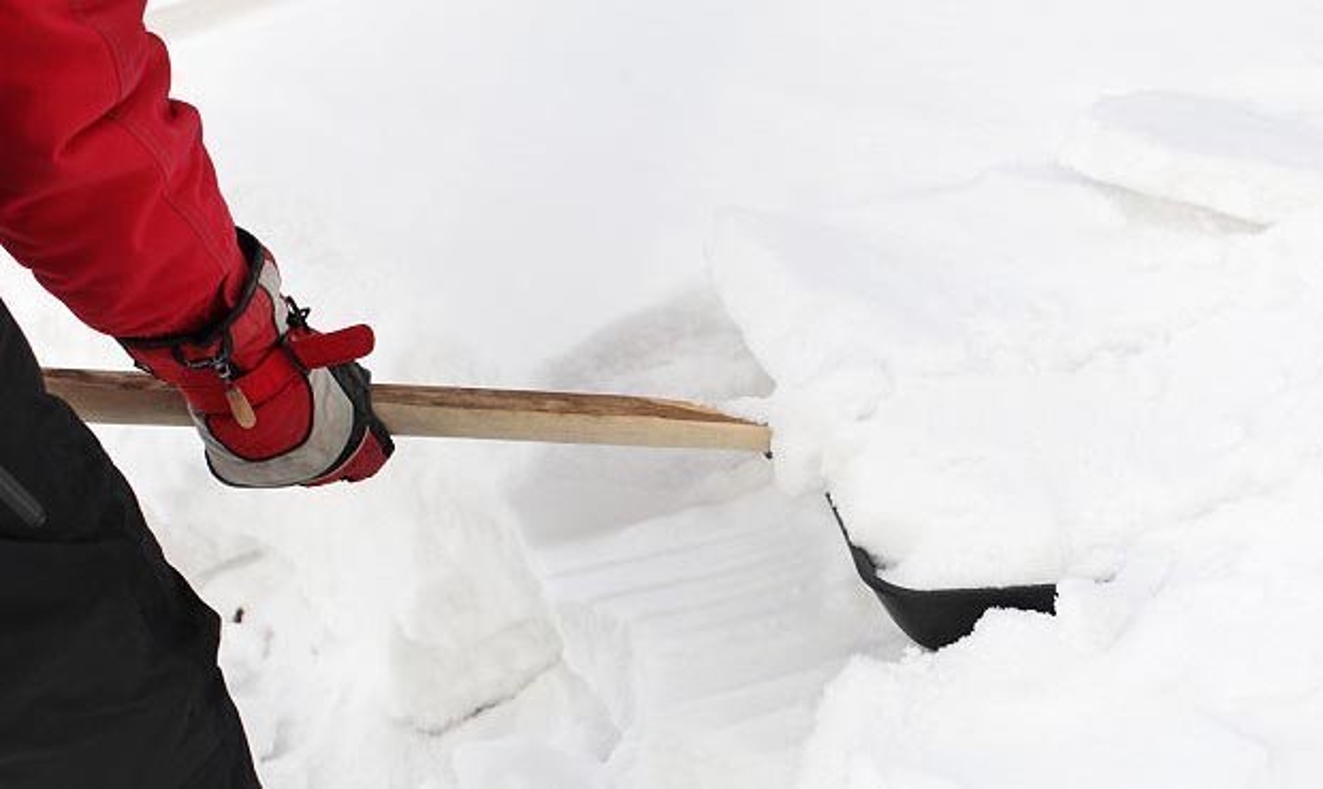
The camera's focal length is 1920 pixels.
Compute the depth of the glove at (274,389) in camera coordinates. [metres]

That's 1.453 metres.

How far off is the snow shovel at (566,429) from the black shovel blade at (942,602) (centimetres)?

Around 32.5 centimetres, point to point.

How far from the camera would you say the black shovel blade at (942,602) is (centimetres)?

It's roughly 144.9 centimetres from the lens.

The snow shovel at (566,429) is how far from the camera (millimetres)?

The camera is 1531 millimetres from the snow shovel at (566,429).

